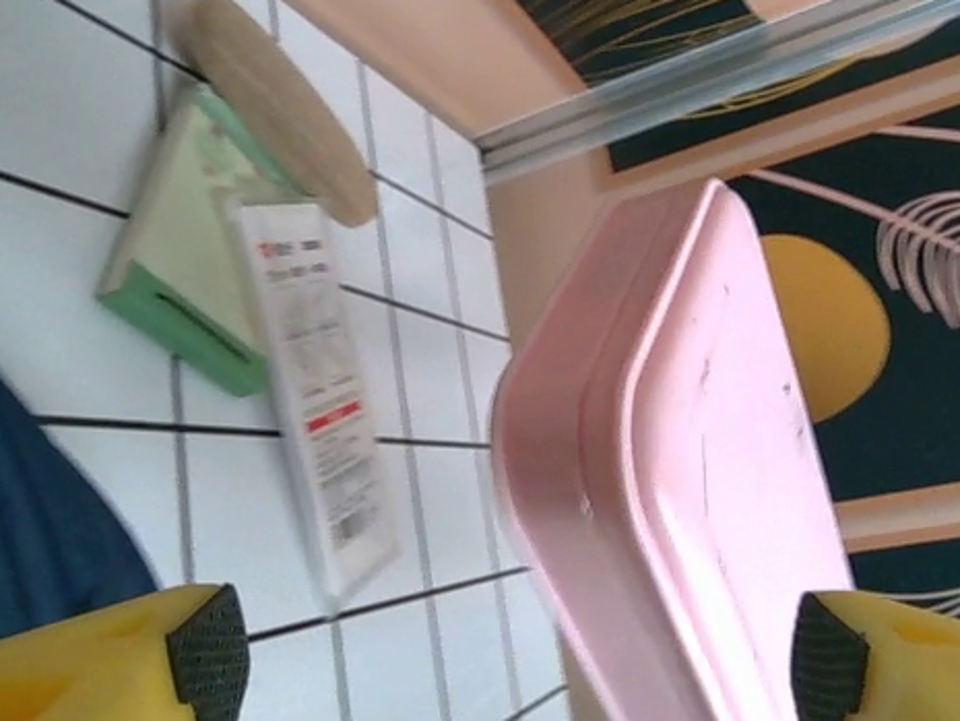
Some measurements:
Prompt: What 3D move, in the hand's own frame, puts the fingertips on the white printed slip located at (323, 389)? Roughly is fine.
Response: Shift 106 mm to the left, 160 mm down and 326 mm forward.

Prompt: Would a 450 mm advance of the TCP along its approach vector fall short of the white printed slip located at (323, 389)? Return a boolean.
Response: False

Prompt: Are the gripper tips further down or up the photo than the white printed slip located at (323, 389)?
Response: The gripper tips are further down in the photo.

